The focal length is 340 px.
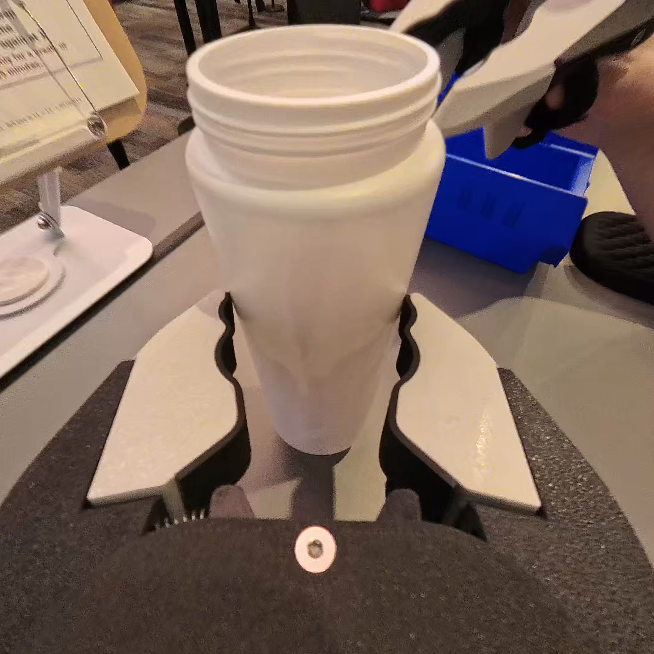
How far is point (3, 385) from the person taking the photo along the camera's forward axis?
10.50 inches

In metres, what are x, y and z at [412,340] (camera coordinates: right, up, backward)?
(0.025, -0.003, -0.100)

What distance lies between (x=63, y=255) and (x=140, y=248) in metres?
0.078

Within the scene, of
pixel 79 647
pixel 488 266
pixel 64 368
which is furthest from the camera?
pixel 488 266

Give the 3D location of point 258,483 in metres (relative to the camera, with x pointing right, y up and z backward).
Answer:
(-0.047, -0.106, -0.234)

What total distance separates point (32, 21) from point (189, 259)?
0.659ft

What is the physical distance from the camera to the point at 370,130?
66 millimetres

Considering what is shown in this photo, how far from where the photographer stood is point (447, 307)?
33.0cm

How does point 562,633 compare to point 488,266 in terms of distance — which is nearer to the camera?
point 562,633

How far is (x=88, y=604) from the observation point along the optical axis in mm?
44

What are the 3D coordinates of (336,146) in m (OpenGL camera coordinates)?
(0.002, 0.037, -0.066)

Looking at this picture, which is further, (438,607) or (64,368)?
(64,368)

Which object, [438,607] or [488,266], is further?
[488,266]

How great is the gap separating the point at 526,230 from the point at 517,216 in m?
0.017

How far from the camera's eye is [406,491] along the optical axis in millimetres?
62

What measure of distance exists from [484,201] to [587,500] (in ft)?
1.015

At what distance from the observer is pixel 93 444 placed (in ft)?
0.222

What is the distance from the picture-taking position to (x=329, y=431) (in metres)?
0.170

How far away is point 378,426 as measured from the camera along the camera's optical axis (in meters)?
0.260

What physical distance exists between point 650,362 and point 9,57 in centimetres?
53.9

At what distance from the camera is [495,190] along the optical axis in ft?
0.985

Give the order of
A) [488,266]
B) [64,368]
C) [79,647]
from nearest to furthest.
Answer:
[79,647]
[64,368]
[488,266]

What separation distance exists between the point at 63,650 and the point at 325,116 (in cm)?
8.7
